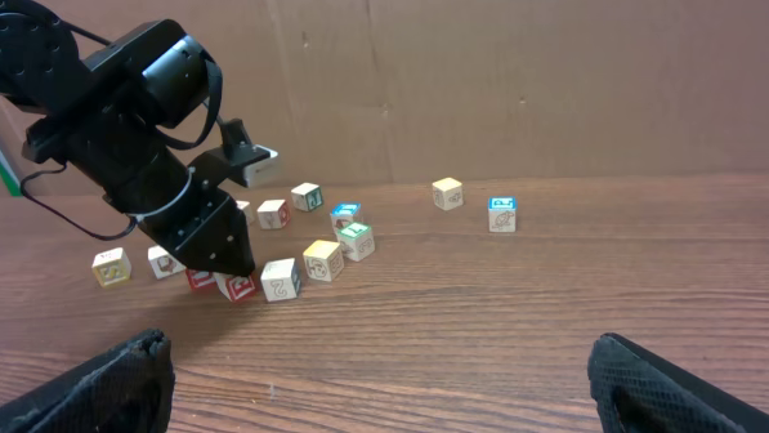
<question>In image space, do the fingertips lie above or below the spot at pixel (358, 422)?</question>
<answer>The fingertips appear above the spot at pixel (358, 422) in the photo.</answer>
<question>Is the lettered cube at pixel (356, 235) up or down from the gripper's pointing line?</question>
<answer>In the gripper frame, pointing straight at the lettered cube at pixel (356, 235) requires the gripper to move down.</answer>
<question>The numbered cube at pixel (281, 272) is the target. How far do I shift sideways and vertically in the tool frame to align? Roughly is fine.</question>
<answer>It's 11 centimeters left and 17 centimeters down in the gripper's frame.</answer>
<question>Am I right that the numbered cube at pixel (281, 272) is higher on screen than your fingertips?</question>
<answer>Yes.</answer>
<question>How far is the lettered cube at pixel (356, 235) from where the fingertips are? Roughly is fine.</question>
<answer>Approximately 37 centimeters.</answer>
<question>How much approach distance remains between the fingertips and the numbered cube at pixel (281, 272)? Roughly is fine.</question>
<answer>Approximately 27 centimeters.</answer>
